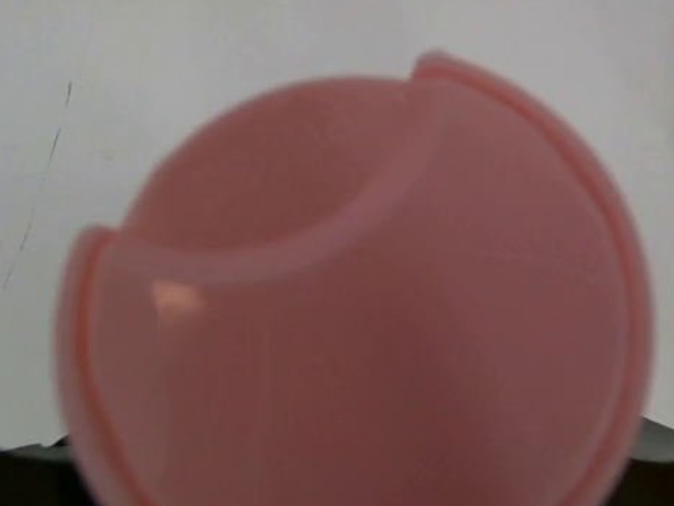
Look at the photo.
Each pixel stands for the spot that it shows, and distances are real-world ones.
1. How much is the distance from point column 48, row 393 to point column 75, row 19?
about 17.7 cm
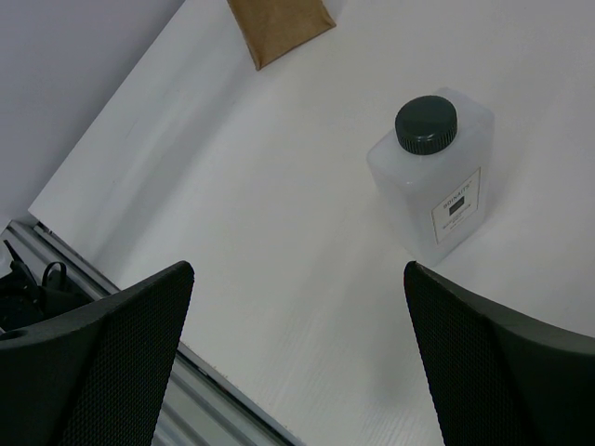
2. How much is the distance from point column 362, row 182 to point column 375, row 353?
about 18.6 cm
